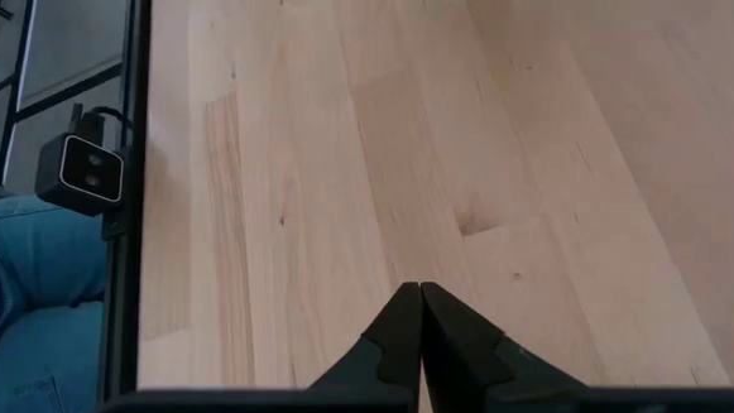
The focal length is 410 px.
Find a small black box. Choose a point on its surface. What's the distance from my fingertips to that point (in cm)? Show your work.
Where the fingertips would meet: at (424, 297), depth ≈ 10.9 cm
Small black box: at (80, 169), depth ≈ 29.3 cm
Forward = object depth - fingertip depth = 29.3 - 10.9 = 18.4 cm
Right of the fingertips ≈ -23.1 cm
Down from the fingertips ≈ -6.0 cm
Straight-line distance = √(forward² + right² + down²) = √(18.4² + (-23.1)² + (-6.0)²) = 30.1 cm
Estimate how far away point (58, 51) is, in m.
2.13
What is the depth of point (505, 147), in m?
0.24
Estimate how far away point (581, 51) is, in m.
0.24
